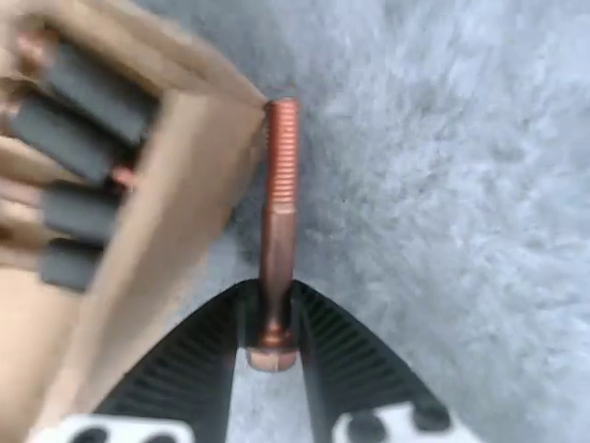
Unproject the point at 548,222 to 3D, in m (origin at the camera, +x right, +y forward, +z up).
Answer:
(0.074, 0.119, -0.002)

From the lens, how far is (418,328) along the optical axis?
13.1 centimetres

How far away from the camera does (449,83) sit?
0.107 meters

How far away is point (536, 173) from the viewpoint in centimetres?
11.4

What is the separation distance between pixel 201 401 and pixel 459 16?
104mm

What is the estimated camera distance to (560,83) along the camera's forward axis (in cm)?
10.6

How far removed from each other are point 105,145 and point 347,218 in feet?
0.230

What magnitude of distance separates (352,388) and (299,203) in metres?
0.052

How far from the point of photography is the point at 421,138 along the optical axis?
111 mm

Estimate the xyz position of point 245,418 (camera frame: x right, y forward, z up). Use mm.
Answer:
(-14, 143, -68)

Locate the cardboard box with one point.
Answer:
(175, 222)

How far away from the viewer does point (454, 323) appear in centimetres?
13.0

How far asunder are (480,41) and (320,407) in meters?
0.092

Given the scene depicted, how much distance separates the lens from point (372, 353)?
0.092 meters

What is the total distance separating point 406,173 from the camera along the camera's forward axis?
4.51 inches
